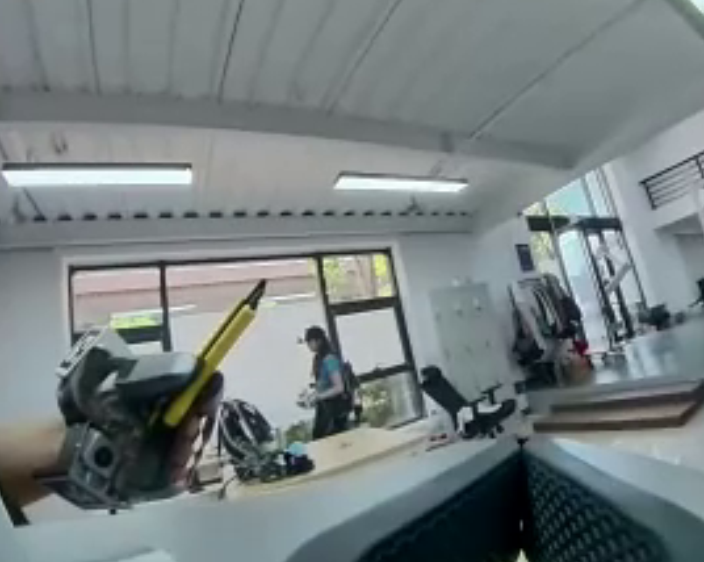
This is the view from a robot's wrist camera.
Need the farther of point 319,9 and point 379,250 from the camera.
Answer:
point 379,250
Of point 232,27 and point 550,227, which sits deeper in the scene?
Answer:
point 550,227
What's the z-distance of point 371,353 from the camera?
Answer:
approximately 5.02m
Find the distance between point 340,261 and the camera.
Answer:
approximately 5.12m
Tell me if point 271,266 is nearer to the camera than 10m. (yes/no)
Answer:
yes
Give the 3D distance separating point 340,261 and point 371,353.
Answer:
approximately 1.19m
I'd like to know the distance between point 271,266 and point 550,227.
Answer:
approximately 3.73m
